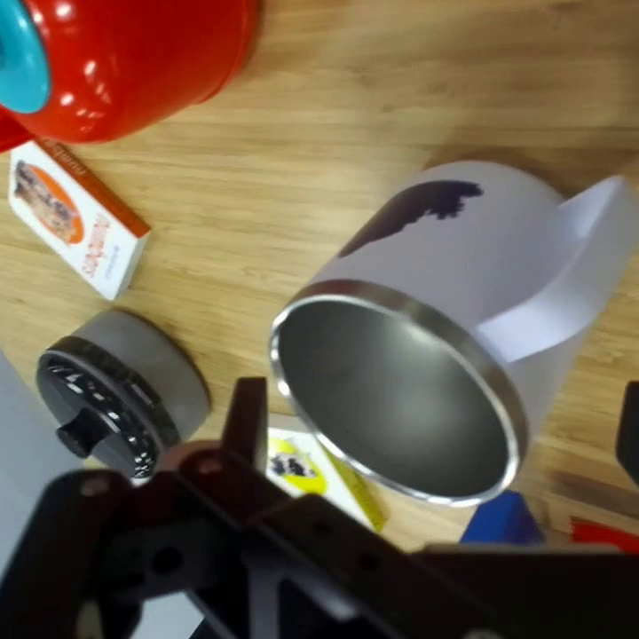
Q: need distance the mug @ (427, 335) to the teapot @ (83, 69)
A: about 5.6 in
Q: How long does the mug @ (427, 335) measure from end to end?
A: about 4.9 in
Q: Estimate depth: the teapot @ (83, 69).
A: about 8.4 in
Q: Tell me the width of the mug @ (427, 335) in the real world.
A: about 3.2 in
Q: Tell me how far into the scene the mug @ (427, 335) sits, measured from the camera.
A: about 7.1 in
